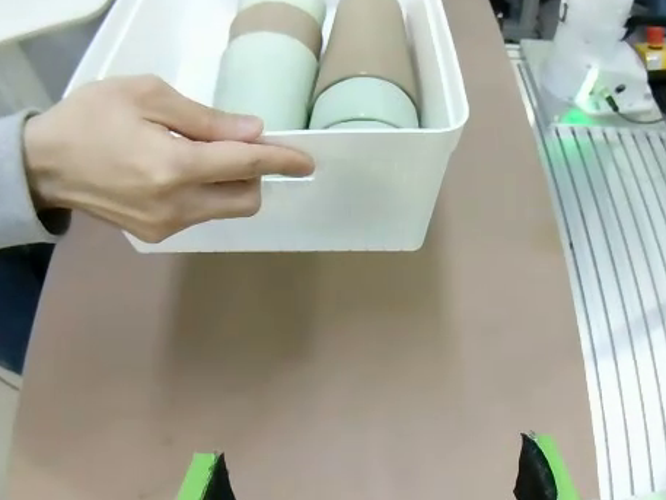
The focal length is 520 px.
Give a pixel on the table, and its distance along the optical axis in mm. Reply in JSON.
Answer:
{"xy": [333, 376], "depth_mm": 491}

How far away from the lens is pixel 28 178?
25.3cm

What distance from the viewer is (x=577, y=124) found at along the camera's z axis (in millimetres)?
825

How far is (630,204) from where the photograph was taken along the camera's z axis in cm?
73.8

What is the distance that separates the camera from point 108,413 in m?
0.486

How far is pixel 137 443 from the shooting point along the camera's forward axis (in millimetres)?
467

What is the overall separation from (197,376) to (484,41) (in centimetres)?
63.3

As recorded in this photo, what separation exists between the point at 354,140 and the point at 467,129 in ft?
1.352

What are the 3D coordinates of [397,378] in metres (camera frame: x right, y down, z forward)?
(0.061, 0.121, 0.485)

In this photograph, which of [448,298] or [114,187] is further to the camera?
[448,298]

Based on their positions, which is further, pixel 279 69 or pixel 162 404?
pixel 162 404

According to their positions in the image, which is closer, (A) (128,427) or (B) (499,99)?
(A) (128,427)

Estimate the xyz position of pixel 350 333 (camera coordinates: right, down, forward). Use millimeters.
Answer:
(17, 81, 514)

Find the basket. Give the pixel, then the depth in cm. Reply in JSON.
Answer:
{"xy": [290, 203], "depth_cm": 33.5}

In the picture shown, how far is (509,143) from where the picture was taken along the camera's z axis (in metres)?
0.635

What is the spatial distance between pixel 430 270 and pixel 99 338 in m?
0.366

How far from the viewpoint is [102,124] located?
248mm

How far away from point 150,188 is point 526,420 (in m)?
0.387

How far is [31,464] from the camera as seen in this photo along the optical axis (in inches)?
18.07
